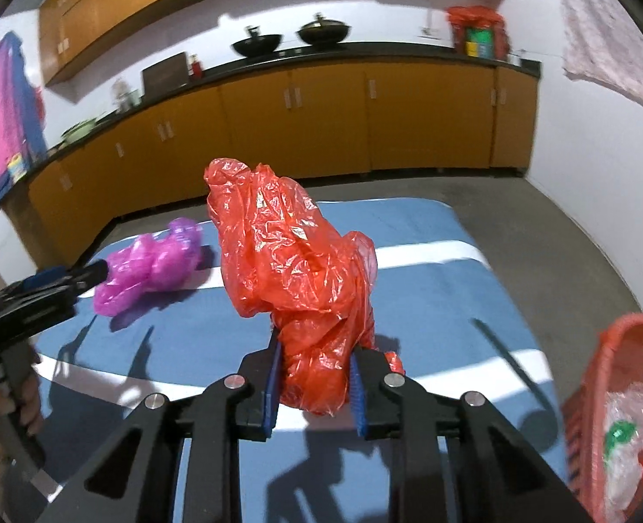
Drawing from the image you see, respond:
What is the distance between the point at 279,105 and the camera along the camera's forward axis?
1.20m

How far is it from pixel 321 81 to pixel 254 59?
0.50m

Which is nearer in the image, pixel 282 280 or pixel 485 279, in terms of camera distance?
pixel 282 280

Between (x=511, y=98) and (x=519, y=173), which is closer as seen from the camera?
(x=511, y=98)

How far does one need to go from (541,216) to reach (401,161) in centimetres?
87.1

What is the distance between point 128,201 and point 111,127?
0.57m

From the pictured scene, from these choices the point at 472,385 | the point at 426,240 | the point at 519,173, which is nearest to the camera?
the point at 472,385

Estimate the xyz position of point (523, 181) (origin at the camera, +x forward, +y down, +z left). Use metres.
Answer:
(1.383, -0.547, -1.383)

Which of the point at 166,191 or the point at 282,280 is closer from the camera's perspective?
the point at 282,280

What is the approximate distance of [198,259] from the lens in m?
0.26

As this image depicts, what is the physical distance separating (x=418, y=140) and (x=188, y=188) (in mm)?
1394

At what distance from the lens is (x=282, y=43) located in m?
1.31

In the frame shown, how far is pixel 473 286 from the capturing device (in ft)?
0.67

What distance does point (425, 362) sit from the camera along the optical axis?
0.533 ft

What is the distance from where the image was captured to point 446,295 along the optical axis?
20.2 cm

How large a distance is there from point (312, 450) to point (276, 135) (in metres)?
1.44

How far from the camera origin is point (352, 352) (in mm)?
93

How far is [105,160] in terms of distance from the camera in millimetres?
1277

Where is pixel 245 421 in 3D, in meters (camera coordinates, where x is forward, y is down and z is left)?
(0.060, 0.043, 0.020)

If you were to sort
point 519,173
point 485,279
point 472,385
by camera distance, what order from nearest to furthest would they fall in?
point 472,385 < point 485,279 < point 519,173

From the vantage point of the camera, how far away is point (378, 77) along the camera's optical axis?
1.10 m

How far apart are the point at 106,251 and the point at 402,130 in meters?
1.42

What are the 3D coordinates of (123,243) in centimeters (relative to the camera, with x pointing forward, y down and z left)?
(35.3, -3.0, 32.7)
